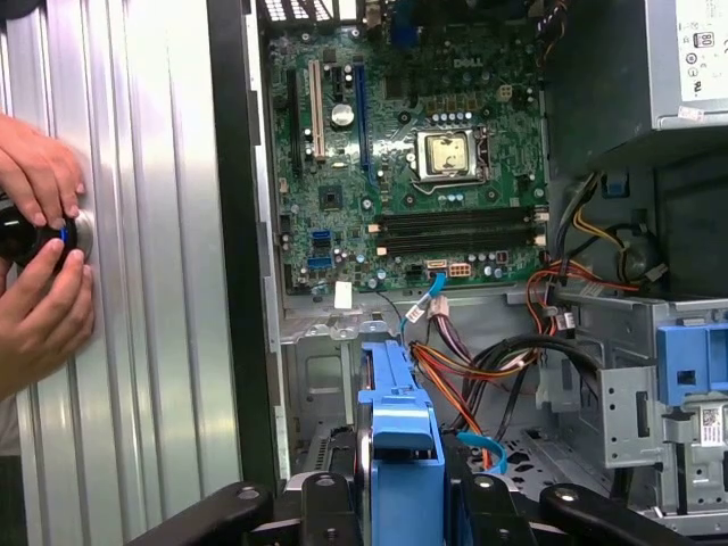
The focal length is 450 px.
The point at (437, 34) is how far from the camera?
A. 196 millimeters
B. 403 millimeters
B
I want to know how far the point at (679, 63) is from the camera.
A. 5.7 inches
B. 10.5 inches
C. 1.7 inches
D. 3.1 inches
B
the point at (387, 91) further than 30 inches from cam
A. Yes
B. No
B
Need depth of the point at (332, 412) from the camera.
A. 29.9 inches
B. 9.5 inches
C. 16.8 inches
C
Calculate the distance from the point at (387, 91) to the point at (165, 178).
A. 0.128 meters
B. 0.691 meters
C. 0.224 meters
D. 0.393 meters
C
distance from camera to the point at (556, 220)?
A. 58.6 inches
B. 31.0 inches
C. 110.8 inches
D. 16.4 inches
D
